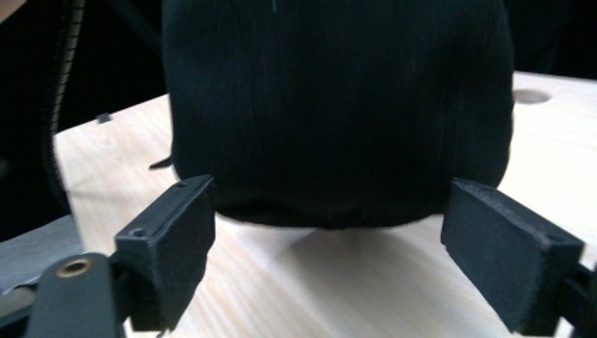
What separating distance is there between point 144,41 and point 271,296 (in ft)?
3.869

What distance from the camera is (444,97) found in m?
0.091

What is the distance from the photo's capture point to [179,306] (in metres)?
0.070

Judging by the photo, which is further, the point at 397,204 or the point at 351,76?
the point at 397,204

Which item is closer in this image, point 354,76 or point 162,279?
point 162,279

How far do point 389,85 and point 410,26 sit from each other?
0.054 feet

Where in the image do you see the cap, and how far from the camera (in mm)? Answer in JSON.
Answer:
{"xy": [338, 106], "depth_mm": 90}

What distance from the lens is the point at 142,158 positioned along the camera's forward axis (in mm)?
418

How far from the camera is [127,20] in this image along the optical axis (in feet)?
3.419

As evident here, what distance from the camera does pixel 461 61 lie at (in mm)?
87

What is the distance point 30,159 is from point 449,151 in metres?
1.339

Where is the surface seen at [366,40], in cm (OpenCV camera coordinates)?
(1.9, -3.6, 8.4)

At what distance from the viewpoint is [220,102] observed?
0.315 ft

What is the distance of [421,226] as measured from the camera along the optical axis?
0.805 ft

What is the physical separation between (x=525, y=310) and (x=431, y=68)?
2.50 inches

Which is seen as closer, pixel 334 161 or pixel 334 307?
pixel 334 161

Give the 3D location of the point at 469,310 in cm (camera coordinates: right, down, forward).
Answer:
(10.5, 8.7, 18.6)

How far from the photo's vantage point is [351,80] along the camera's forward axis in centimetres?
8.7
